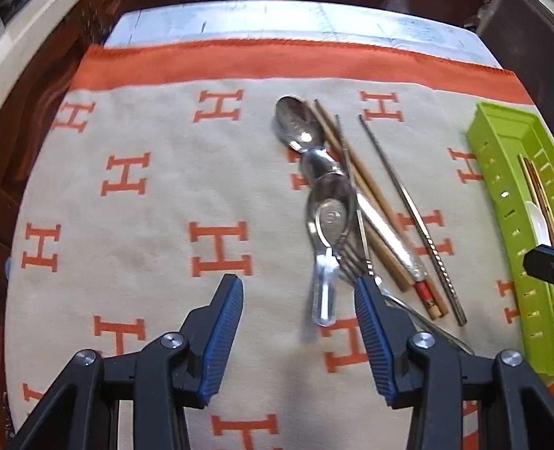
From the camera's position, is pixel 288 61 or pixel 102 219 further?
pixel 288 61

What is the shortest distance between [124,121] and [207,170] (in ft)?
0.375

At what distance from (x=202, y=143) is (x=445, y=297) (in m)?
0.251

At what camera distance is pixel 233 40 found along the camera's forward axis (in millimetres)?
331

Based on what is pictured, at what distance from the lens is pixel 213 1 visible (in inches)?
28.18

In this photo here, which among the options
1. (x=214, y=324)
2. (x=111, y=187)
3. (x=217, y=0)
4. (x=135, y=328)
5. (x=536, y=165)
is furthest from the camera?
(x=217, y=0)

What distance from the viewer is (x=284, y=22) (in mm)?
369

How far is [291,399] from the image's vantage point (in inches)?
7.48

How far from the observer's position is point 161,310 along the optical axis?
21.0 cm

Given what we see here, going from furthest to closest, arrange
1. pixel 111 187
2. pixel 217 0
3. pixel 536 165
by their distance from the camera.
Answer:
1. pixel 217 0
2. pixel 536 165
3. pixel 111 187

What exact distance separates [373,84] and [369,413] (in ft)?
1.077

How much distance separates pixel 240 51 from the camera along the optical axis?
32.4 centimetres

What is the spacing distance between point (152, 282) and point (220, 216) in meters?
0.075

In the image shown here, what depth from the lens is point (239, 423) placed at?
0.181 meters

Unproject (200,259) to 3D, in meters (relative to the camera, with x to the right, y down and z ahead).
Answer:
(-0.058, 0.027, 0.227)

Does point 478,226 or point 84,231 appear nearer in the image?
point 84,231

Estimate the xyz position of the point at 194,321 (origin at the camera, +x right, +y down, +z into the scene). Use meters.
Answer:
(-0.026, 0.031, 0.092)

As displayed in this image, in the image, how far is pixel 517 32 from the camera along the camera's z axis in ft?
1.868

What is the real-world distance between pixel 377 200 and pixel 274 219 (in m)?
0.090

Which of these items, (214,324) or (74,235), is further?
(74,235)

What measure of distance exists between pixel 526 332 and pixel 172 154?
369mm

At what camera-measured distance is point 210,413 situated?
0.599 ft

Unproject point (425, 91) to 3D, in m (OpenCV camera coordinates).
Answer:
(0.179, -0.161, 0.316)
